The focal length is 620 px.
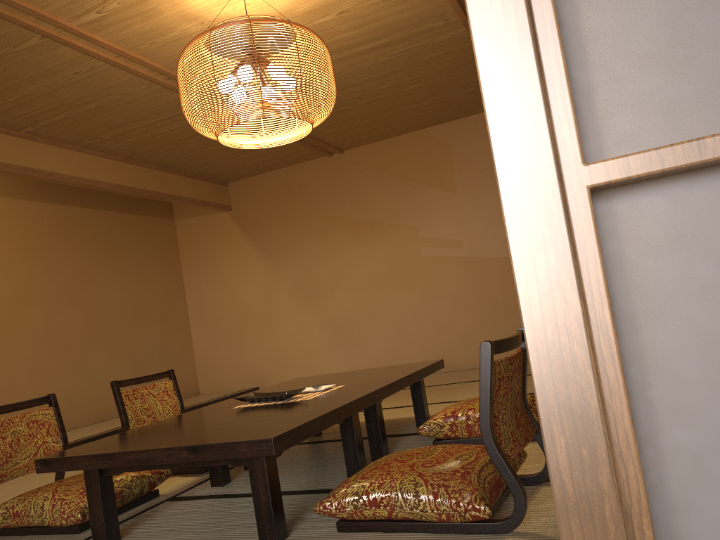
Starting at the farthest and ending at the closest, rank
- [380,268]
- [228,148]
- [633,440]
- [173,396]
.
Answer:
[380,268] → [228,148] → [173,396] → [633,440]

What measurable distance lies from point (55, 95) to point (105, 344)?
9.31 ft

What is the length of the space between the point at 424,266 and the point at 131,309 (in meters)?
3.16

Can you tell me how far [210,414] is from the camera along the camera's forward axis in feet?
9.06

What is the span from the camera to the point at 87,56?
3.78 meters

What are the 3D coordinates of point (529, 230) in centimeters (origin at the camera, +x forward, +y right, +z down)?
(26, 7, -2)

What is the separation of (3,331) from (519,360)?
4809mm

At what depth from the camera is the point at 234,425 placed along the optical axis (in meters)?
2.29

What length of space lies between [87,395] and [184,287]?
1.97 metres

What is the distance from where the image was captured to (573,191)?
0.25 metres

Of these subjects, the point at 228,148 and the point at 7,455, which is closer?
the point at 7,455

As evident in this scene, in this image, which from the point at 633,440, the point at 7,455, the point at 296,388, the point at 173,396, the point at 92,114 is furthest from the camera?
the point at 92,114

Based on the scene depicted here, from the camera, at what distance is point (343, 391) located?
2794mm

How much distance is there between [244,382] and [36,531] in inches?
185

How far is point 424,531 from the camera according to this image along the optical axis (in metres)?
1.87

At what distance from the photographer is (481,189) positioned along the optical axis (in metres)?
6.20

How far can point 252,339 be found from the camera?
7.23m

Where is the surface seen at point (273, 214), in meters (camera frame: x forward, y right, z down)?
(7.11, -0.99, -0.78)

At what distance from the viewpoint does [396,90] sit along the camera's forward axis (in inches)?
205

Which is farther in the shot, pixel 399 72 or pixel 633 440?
pixel 399 72

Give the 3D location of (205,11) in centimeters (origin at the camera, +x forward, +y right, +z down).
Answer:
(348, -86, -151)

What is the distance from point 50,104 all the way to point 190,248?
10.8ft

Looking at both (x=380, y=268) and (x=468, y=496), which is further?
(x=380, y=268)
